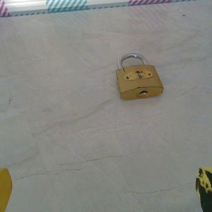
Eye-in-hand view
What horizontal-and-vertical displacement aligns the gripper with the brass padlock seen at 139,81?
Right by 0.043 meters, then up by 0.005 meters
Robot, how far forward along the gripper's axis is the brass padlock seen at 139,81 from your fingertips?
0.135 meters
